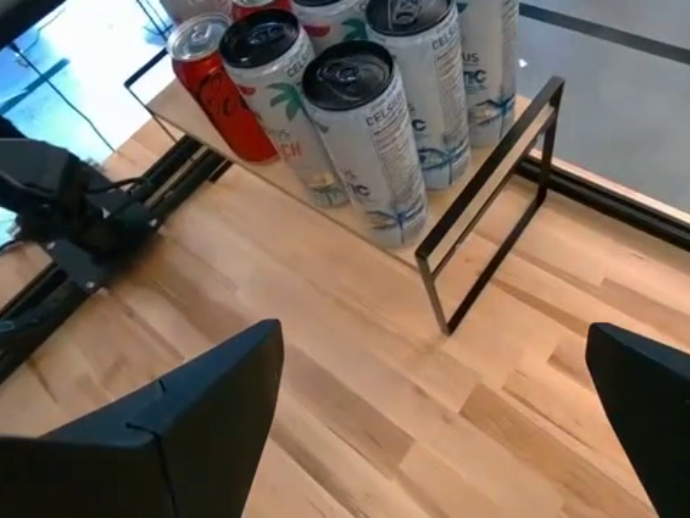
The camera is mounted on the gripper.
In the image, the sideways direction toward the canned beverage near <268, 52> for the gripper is left.
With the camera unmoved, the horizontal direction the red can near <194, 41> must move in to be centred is right.
